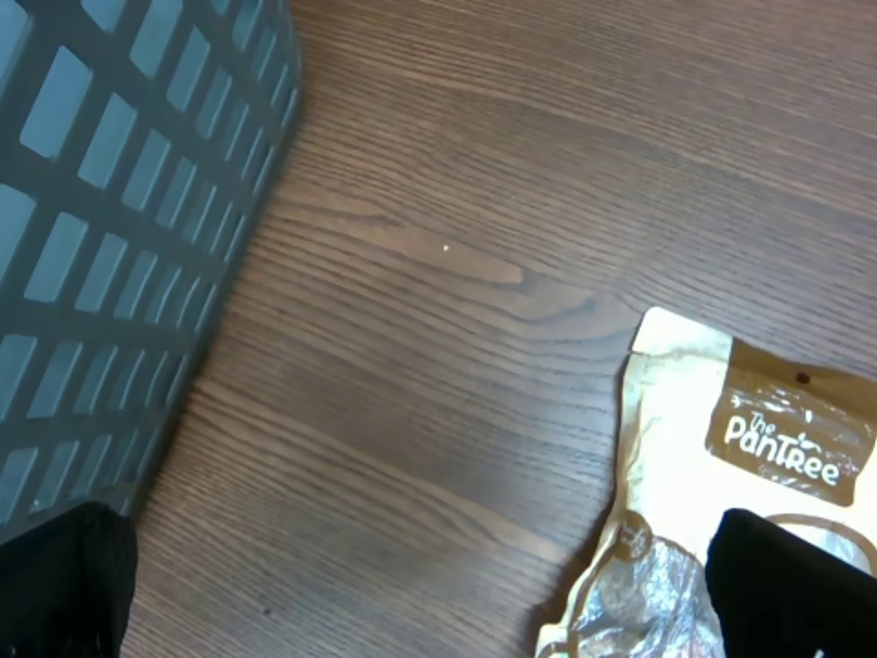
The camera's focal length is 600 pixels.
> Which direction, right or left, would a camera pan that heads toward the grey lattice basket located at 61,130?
Left.
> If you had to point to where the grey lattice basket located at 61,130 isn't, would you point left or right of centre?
Right.
